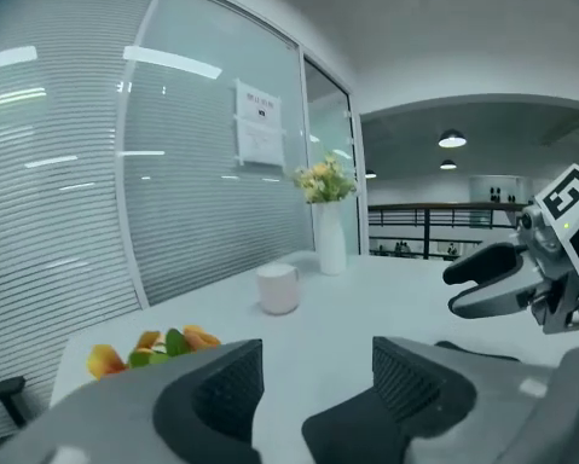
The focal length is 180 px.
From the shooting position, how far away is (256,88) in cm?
92.8

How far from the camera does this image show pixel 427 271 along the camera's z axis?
1.510 ft

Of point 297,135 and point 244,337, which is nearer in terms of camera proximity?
point 244,337

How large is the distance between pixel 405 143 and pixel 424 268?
17.309 feet

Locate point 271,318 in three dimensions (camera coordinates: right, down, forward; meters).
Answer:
(-0.041, 0.180, 0.357)

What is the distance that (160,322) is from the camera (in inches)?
14.54

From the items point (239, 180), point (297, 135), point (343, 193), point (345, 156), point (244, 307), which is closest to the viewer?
point (244, 307)

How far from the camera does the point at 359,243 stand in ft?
6.70

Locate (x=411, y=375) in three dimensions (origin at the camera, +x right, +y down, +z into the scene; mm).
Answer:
(47, 56, 49)

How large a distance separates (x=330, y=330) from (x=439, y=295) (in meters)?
0.27

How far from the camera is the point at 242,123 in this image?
877 millimetres

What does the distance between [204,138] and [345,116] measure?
64.12 inches

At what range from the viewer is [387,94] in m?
1.62

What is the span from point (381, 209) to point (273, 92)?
5.342 ft

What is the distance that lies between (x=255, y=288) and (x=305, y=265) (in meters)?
0.24

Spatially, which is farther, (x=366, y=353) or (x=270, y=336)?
(x=270, y=336)

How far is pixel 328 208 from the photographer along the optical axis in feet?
1.77

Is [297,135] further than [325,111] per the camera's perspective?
No

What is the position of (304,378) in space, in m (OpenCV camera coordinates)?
(0.014, 0.191, 0.194)

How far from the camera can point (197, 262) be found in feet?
2.45

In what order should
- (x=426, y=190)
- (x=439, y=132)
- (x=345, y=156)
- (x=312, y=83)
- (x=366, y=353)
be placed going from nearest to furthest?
(x=366, y=353), (x=312, y=83), (x=345, y=156), (x=439, y=132), (x=426, y=190)

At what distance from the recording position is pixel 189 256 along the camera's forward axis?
72.3 cm

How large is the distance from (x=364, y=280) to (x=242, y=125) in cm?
92.0
